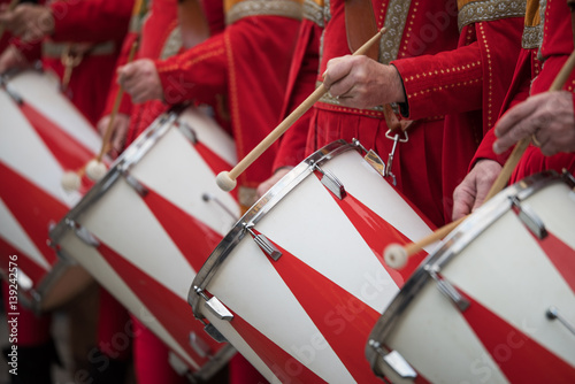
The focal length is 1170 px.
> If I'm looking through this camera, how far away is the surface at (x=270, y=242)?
1.67 m.
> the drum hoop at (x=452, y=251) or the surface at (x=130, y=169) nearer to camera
The drum hoop at (x=452, y=251).
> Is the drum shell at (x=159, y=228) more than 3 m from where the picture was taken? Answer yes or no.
No.
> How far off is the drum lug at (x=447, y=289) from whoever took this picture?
1.48 m.
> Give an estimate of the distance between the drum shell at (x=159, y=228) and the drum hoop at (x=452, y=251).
0.74 m.
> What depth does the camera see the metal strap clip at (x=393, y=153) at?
1.84 m.
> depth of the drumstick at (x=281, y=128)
1.70 m.
